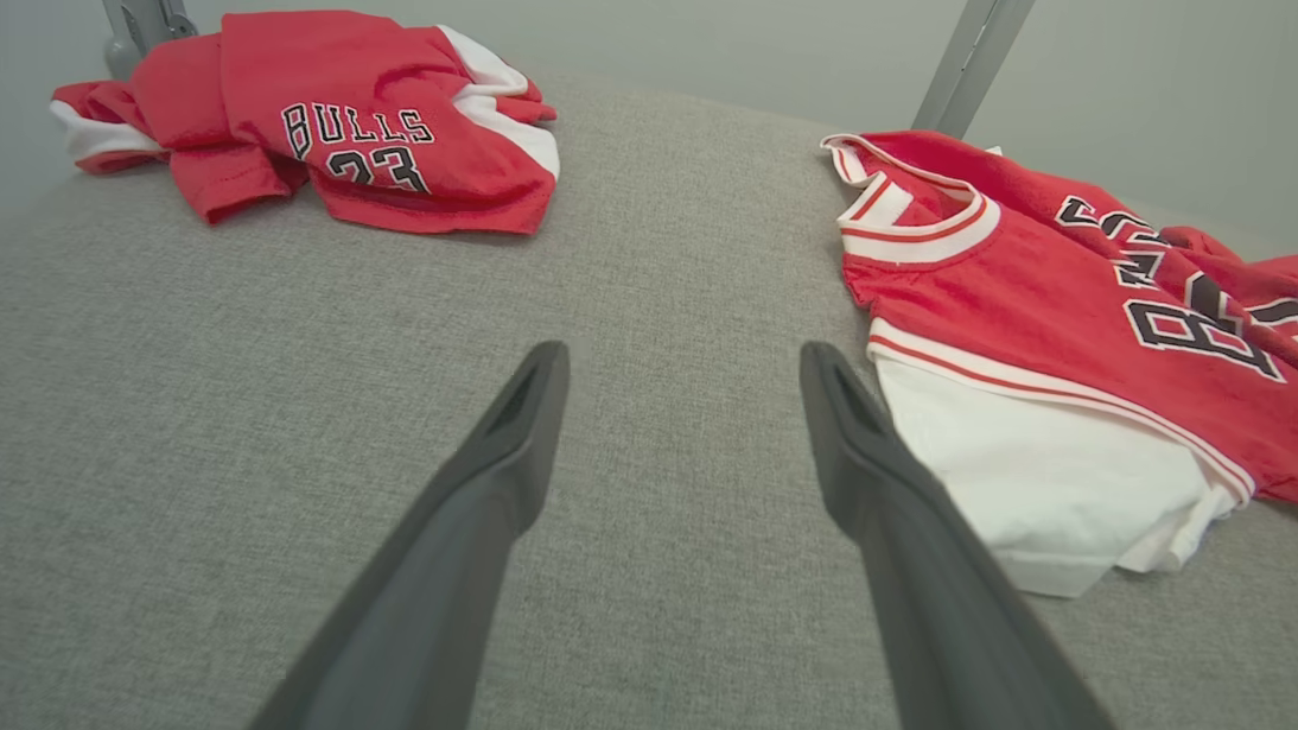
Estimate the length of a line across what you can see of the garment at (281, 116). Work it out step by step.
True size ≈ 23.6 cm
Opposite edges: (51, 106), (544, 129)
Apparent size = sqrt((544 - 51)^2 + (129 - 106)^2) = 494 px
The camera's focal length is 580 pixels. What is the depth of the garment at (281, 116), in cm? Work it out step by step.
Distance = focal length * true size / apparent size = 580 * 23.6 / 494 = 27.7 cm
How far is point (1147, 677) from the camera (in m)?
0.176
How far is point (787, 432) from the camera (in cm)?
21.2
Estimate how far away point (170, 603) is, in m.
0.147
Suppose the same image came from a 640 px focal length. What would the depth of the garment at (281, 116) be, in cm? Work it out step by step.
Distance = focal length * true size / apparent size = 640 * 23.6 / 494 = 30.6 cm
